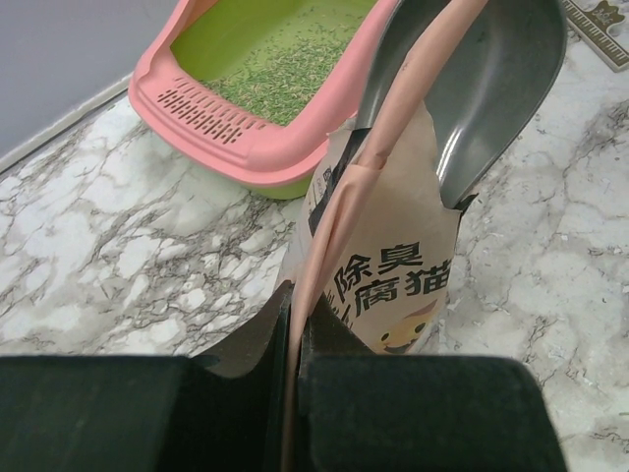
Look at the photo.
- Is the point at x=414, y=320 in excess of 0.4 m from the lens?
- No.
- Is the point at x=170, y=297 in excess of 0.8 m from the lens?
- No.
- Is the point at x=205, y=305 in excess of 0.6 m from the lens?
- No.
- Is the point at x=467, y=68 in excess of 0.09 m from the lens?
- Yes.
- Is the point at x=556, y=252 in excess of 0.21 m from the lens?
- Yes.
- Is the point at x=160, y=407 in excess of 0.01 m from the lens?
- Yes.
